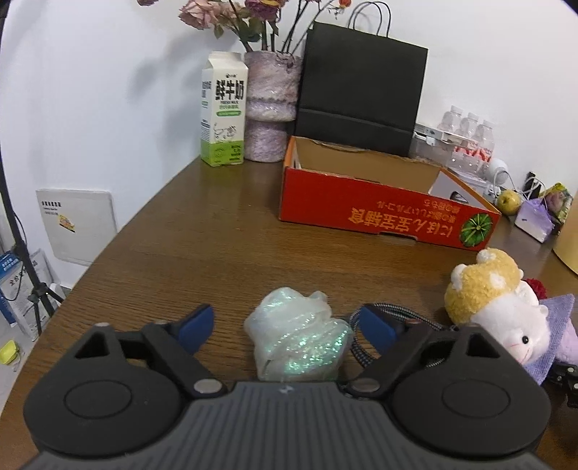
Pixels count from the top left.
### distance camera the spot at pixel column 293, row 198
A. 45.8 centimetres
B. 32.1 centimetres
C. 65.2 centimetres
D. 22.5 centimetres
B

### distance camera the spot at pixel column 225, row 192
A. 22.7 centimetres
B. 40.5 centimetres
B

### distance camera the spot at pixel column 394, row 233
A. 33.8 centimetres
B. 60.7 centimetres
A

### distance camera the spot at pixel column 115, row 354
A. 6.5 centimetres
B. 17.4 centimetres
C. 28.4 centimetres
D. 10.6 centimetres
A

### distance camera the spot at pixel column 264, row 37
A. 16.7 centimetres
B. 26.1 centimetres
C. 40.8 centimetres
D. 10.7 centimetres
C

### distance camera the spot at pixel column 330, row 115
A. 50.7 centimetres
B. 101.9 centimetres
A

